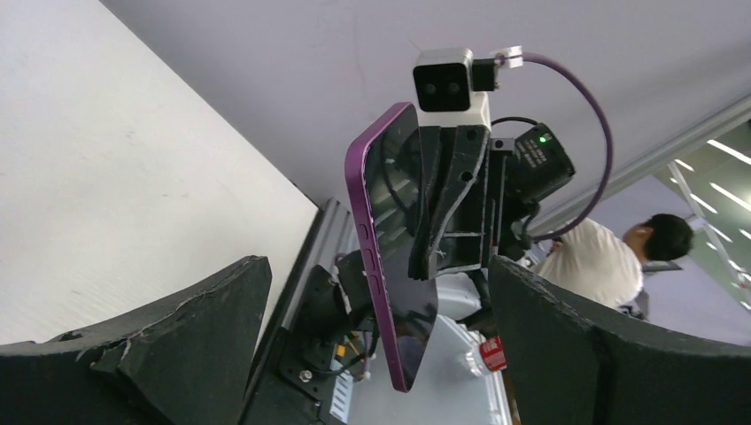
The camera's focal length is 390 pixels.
depth to the phone at (390,257): 18 cm
